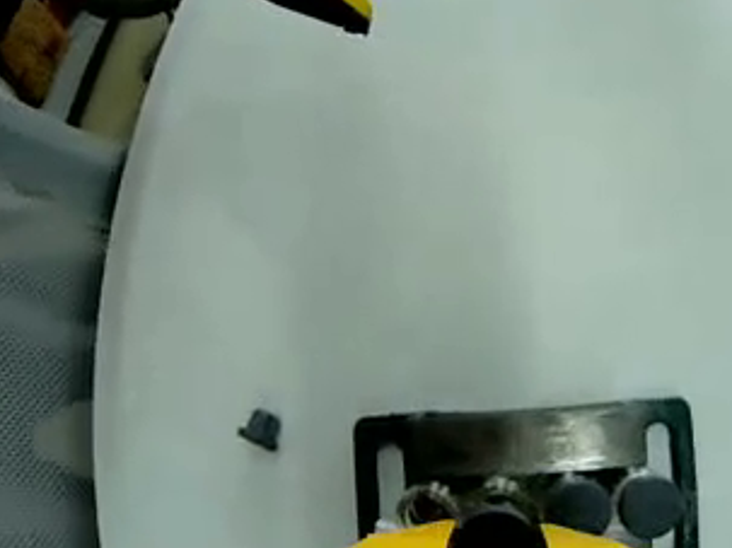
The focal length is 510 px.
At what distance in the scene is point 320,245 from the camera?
0.237 m

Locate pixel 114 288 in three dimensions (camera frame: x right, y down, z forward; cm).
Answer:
(-14.4, 0.7, 26.6)

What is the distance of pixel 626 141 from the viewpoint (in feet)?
0.698

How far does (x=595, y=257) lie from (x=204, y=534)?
0.220m

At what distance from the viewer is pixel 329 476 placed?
20.5 centimetres

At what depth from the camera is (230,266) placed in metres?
0.248

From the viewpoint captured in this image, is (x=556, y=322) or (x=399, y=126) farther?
(x=399, y=126)

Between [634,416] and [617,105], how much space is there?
0.515 feet

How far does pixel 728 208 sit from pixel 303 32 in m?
0.255

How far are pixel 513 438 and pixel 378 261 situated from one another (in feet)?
0.341

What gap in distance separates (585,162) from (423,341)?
11.0cm

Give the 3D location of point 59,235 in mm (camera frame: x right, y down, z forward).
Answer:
(-192, -24, 275)

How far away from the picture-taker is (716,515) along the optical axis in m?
0.155

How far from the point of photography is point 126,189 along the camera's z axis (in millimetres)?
286

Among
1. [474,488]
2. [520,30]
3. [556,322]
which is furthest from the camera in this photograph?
[520,30]

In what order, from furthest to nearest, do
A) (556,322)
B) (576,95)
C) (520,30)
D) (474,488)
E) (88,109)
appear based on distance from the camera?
(88,109) → (520,30) → (576,95) → (556,322) → (474,488)

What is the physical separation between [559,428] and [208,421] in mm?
159

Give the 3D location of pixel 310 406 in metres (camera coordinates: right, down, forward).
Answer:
(-0.025, 0.057, 0.216)

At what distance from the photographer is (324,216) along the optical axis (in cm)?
24.1

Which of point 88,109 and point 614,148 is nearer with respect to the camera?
point 614,148

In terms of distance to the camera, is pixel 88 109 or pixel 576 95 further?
pixel 88 109

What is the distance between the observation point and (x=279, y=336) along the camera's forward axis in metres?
0.230

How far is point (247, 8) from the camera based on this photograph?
0.309 m
